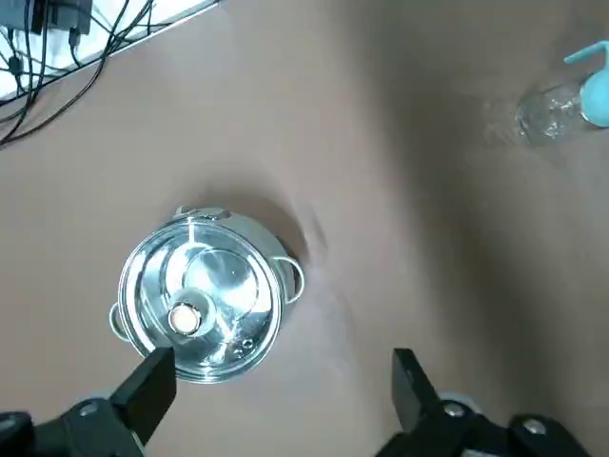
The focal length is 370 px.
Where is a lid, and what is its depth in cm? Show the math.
Pixel: (200, 292)
Edge pixels: (129, 257), (271, 344)
Size in the image = sqrt((271 - 129)^2 + (344 - 257)^2) = 167 px
Real size ≈ 24.4 cm
Depth = focal length * real size / size in the image = 370 * 24.4 / 167 = 54.1 cm
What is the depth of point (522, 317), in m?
0.624
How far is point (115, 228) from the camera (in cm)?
67.7
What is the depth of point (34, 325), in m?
0.719
